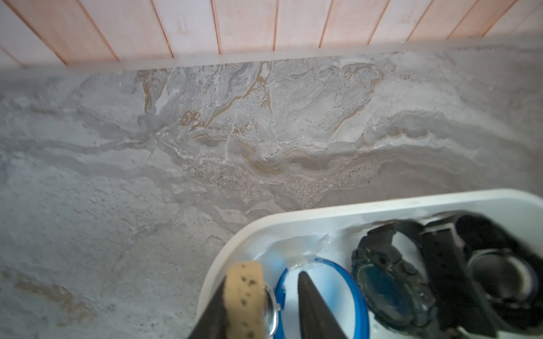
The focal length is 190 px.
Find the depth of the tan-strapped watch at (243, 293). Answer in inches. 3.0 inches
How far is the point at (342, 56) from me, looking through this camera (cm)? 24.7 centimetres
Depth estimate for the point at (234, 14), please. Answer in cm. 22.0 centimetres
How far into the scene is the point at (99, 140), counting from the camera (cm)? 19.1 centimetres
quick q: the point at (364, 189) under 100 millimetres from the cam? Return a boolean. false
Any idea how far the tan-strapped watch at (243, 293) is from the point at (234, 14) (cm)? 26.2 centimetres
